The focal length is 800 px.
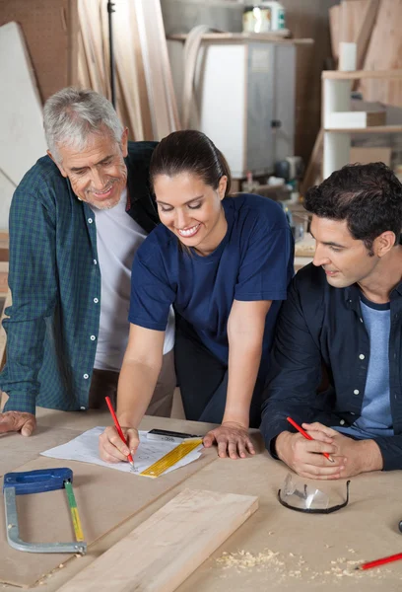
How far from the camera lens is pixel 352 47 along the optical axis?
468 cm

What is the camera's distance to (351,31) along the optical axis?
7.30 m

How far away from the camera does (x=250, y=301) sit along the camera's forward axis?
2.04 m

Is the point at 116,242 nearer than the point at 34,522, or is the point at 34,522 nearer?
the point at 34,522

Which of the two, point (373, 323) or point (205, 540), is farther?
point (373, 323)

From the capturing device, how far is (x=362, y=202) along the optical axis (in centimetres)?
185

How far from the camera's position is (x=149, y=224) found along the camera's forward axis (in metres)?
2.39

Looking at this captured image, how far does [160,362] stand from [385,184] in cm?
74

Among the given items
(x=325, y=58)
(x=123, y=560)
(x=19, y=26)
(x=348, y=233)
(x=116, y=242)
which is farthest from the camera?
(x=325, y=58)

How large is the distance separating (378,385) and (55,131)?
104 centimetres

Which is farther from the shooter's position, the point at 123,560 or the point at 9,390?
the point at 9,390

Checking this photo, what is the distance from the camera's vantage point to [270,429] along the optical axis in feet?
6.33

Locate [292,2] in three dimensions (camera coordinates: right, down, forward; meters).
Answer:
(0.83, -2.66, 7.27)

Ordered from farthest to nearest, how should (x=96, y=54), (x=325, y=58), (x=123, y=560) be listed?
1. (x=325, y=58)
2. (x=96, y=54)
3. (x=123, y=560)

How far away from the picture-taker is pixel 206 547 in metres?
1.41

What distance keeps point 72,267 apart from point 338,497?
1002 millimetres

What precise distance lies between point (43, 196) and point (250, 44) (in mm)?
4117

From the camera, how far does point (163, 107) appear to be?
5492 mm

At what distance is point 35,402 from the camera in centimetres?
234

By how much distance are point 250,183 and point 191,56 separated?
1.02m

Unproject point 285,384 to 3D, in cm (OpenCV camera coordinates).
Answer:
(22, 23, 205)

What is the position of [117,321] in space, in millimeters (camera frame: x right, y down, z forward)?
(-256, 77, 2467)

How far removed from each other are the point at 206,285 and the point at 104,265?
1.38 feet
